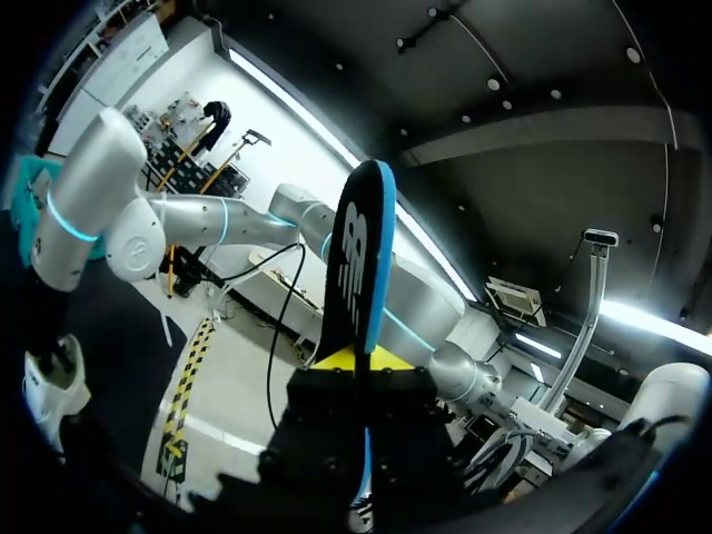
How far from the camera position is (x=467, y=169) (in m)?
2.662

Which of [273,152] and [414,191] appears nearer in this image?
[273,152]

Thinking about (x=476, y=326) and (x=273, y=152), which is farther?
(x=476, y=326)

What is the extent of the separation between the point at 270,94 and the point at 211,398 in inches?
141.95

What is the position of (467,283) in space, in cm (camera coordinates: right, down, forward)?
(190.0, 37.3, 385.8)

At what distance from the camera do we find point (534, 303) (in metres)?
2.721

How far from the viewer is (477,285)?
13.063 ft

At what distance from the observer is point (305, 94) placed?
2.412 meters

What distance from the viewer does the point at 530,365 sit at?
4.236 meters

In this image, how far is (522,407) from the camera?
40.2 centimetres

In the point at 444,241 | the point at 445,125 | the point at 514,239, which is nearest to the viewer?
the point at 445,125

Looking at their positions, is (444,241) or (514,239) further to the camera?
(444,241)

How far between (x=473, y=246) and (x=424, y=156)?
191.1 cm

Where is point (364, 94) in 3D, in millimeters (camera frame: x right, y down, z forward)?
(49, -2285, 2598)

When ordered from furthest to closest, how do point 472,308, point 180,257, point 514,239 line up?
point 472,308 → point 514,239 → point 180,257

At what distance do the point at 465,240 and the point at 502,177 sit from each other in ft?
4.946

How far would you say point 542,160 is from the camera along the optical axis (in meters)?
1.653

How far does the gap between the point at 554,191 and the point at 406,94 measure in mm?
2018

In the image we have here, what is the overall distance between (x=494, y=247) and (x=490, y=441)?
3.667 meters

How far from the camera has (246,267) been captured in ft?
9.341

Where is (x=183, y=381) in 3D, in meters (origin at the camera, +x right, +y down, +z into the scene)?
(-1.149, 0.769, 1.040)

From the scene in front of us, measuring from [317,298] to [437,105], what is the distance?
2939mm

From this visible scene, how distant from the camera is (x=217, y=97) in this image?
2223 mm
